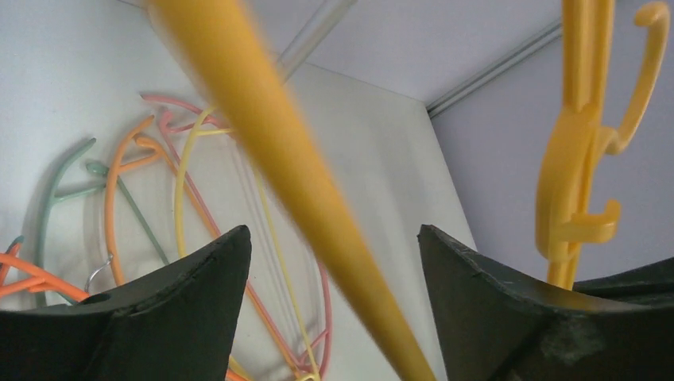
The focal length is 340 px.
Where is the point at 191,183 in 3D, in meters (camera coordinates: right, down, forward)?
(-0.176, -0.010, 0.408)

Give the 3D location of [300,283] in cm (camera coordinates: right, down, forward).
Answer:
(-5.1, 12.3, 45.5)

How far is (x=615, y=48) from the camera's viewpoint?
2.145 ft

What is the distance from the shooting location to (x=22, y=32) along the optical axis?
35.5 cm

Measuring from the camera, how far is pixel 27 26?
1.179 ft

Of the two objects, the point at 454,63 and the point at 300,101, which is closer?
the point at 300,101

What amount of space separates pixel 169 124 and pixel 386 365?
44.3cm

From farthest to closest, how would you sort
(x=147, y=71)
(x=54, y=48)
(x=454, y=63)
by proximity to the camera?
(x=454, y=63) → (x=147, y=71) → (x=54, y=48)

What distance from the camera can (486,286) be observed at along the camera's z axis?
8.3 cm

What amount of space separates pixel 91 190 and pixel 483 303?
0.383 meters

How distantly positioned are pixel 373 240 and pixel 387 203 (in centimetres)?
9.4

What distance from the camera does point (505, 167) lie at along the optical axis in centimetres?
80.1

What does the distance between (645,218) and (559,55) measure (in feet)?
1.205

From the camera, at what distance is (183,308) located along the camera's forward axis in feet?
0.276

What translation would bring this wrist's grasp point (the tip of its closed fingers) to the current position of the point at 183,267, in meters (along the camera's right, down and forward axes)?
(-0.042, 0.004, -0.053)

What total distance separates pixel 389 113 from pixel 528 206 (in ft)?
1.234

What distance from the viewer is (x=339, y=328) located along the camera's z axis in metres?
0.467

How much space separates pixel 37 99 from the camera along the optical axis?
0.340 m

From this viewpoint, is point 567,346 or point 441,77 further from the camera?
point 441,77

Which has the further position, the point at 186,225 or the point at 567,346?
the point at 186,225

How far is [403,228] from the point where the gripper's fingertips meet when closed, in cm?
51.7

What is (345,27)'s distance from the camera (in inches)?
23.15

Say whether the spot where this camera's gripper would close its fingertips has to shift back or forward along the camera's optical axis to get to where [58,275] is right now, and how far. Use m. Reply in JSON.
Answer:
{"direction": "forward", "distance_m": 0.149}

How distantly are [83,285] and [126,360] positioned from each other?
12.44 inches

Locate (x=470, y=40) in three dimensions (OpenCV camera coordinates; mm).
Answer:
(273, -316, 705)

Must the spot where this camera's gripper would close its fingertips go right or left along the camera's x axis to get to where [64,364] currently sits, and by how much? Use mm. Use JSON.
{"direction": "left", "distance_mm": 41}

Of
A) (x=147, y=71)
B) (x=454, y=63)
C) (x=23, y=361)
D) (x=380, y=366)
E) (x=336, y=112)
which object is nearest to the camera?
(x=23, y=361)
